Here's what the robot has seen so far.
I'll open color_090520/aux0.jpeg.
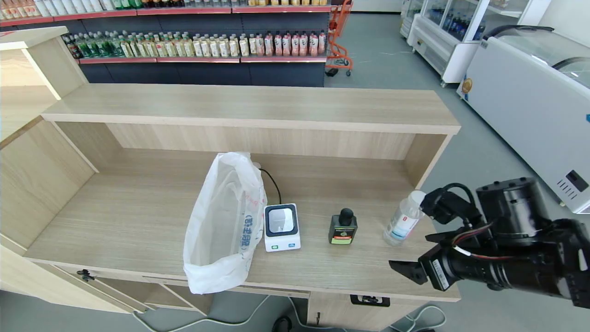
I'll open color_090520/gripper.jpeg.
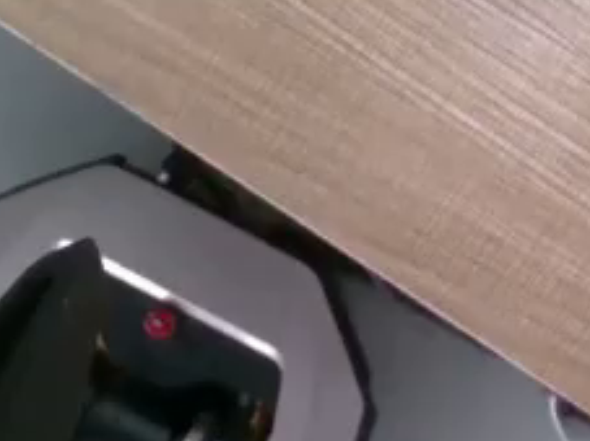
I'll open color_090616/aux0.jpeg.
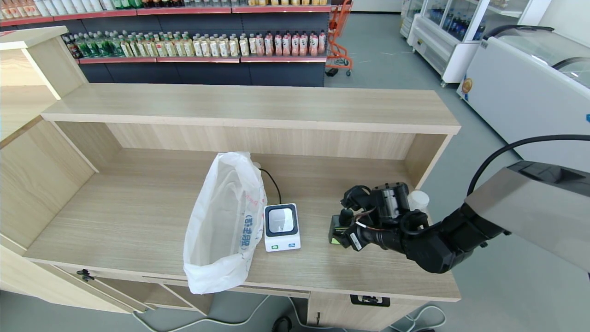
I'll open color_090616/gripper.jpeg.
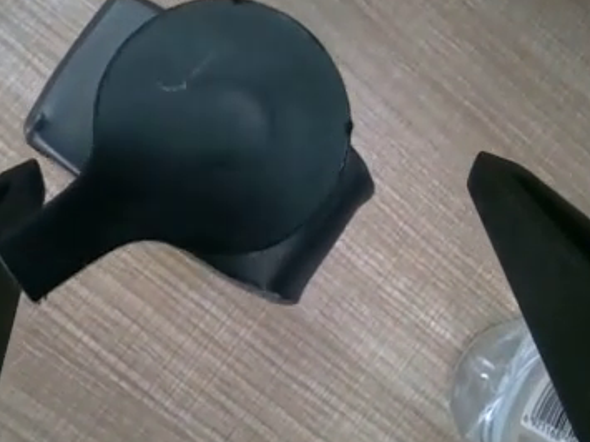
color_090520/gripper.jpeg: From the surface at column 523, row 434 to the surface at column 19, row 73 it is 0.786m.
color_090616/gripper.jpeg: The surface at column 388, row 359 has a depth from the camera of 0.222m.
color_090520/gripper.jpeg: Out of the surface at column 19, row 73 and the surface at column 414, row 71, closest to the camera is the surface at column 414, row 71.
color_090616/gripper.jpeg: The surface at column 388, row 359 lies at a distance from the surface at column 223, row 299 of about 0.069m.
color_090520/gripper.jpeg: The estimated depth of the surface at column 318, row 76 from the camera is 0.324m.
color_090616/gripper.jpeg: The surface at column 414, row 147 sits 0.223m from the camera.
